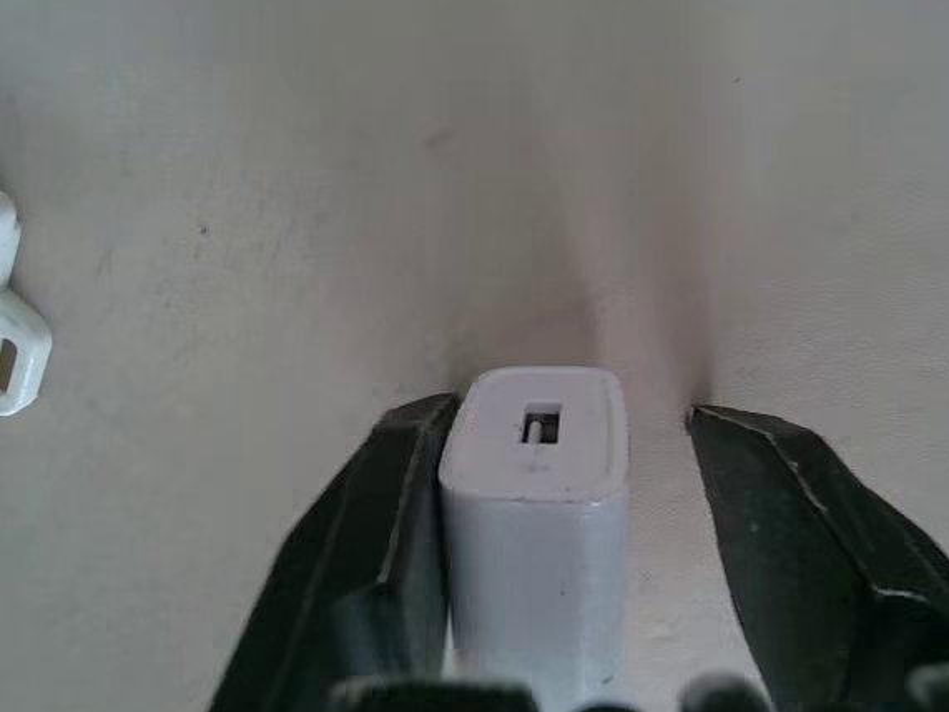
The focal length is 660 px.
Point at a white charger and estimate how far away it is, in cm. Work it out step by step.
Location: (535, 488)
Endpoints: (447, 548), (627, 548)
Size in pixels = 627 - 447 = 180 px
True size ≈ 2.2 cm
Depth = focal length · true size / size in pixels = 660 · 2.2 / 180 = 8.1 cm
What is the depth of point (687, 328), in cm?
10.3
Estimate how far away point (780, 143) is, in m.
0.095
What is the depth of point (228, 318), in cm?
10.6
